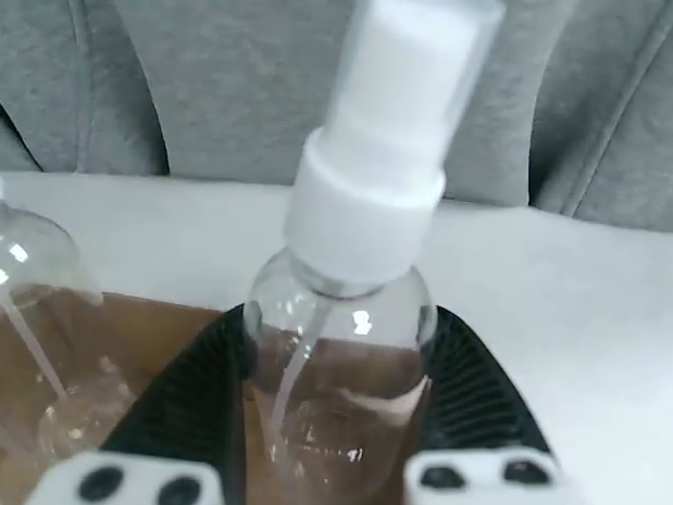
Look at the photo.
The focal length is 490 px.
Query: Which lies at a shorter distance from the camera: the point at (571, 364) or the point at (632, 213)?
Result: The point at (571, 364)
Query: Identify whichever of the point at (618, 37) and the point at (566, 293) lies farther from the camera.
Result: The point at (566, 293)
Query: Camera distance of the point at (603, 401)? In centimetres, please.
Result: 21.6 cm
